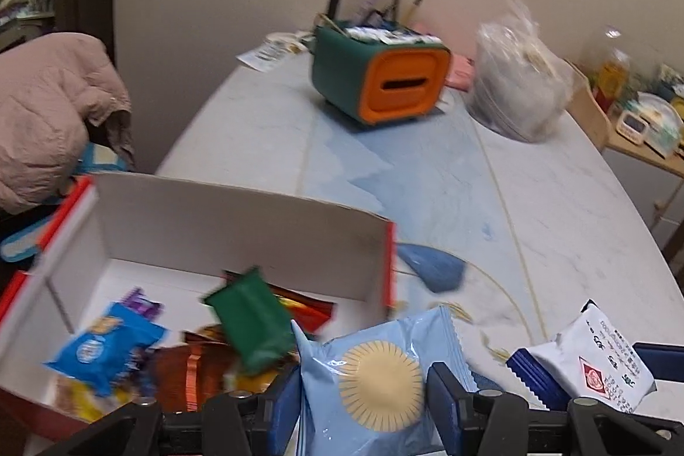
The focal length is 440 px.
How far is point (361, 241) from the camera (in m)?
0.378
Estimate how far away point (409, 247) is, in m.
0.505
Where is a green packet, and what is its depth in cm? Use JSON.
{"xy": [253, 324], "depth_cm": 29.8}
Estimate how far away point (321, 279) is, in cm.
41.2
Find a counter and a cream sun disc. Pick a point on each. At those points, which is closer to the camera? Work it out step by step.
Counter: pixel (545, 207), depth ~ 63.3 cm
Cream sun disc: pixel (376, 394), depth ~ 14.1 cm
Comparison: 14.1 < 63.3
Answer: cream sun disc
